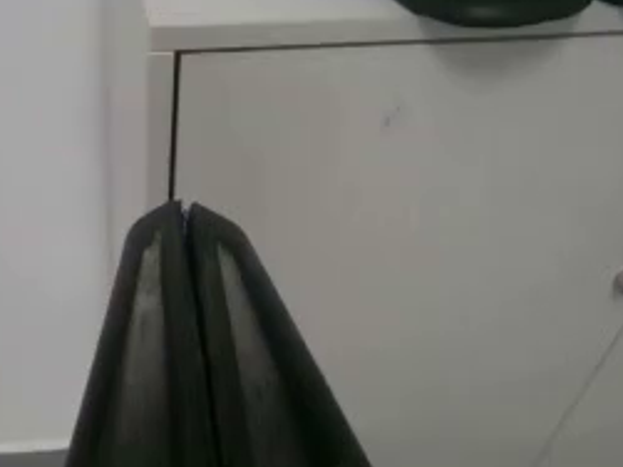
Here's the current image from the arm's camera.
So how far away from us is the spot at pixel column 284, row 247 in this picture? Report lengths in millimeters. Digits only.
395

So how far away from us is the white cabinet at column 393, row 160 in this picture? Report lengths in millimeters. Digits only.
378

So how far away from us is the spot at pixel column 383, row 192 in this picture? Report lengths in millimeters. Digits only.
389

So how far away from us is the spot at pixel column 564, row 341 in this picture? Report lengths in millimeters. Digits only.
514

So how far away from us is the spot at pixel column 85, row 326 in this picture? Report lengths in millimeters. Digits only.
822

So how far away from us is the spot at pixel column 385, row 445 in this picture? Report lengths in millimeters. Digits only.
549

